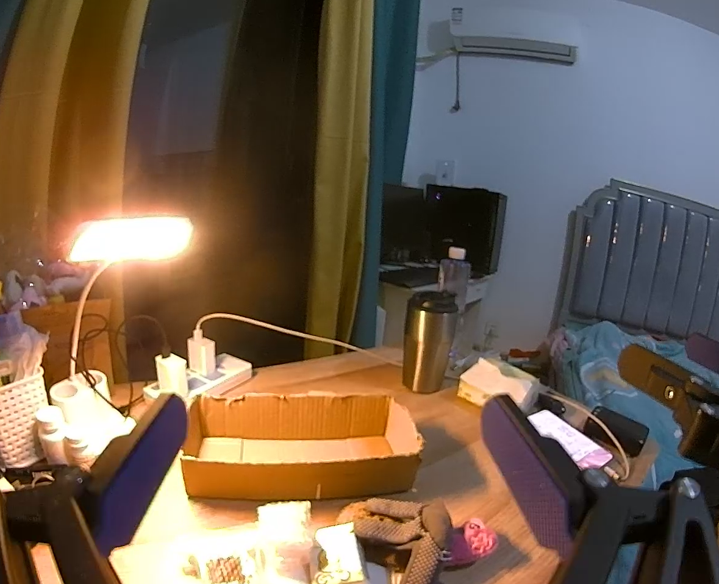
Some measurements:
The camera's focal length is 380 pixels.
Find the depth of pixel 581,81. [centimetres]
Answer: It's 174.1 cm away.
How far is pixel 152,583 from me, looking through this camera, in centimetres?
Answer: It's roughly 21.3 cm from the lens.
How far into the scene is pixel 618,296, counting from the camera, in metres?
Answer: Around 1.854 m.
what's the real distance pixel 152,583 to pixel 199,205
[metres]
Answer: approx 0.922 m
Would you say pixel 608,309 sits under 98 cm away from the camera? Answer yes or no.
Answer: No
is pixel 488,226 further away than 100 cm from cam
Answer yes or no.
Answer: Yes
